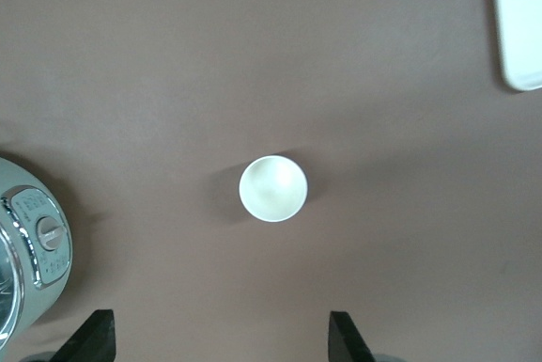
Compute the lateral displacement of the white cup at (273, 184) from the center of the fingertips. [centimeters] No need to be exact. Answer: Laterally, the white cup at (273, 184) lies away from the gripper tips by 5 cm to the right.
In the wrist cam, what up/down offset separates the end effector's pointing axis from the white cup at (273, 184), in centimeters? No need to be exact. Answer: In the end effector frame, the vertical misalignment between the approach axis and the white cup at (273, 184) is 4 cm up.
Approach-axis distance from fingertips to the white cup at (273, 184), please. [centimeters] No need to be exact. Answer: Moving straight along its axis, the tool tip reaches the level of the white cup at (273, 184) after 33 cm.
